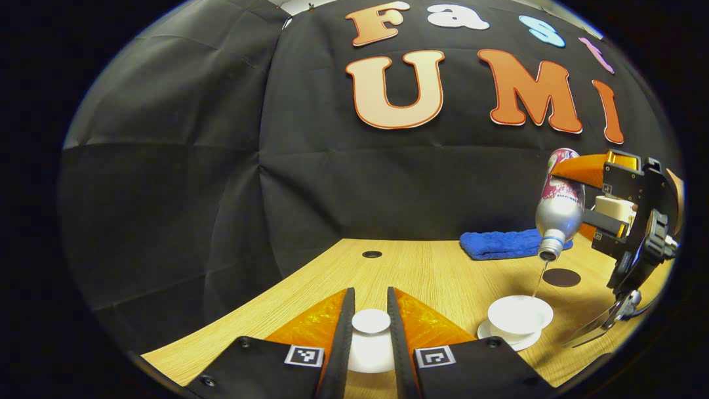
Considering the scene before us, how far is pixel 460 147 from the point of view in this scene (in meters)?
0.548

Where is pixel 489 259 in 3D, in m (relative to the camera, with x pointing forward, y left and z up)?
(0.444, -0.349, -0.176)

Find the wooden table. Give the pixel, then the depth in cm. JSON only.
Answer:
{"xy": [433, 272], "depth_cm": 43.1}

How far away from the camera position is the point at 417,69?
531 mm

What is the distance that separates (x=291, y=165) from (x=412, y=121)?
1.385 ft

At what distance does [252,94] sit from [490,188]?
85.9 cm

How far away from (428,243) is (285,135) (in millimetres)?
640

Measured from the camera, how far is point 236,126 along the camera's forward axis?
0.550m

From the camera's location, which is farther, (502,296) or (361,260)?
(361,260)

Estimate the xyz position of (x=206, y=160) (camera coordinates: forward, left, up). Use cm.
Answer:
(46.2, 40.4, 12.2)

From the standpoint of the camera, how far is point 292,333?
83 mm

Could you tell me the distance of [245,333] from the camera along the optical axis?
196 mm

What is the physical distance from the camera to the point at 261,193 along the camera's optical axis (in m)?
0.682

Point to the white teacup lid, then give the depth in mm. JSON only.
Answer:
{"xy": [370, 322], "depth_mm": 97}

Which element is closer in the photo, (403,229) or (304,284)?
(304,284)

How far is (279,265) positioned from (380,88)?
2.674 feet

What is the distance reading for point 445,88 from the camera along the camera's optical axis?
51.5 centimetres

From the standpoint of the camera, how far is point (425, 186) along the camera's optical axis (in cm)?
62.1

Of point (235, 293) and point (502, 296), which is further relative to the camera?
point (235, 293)
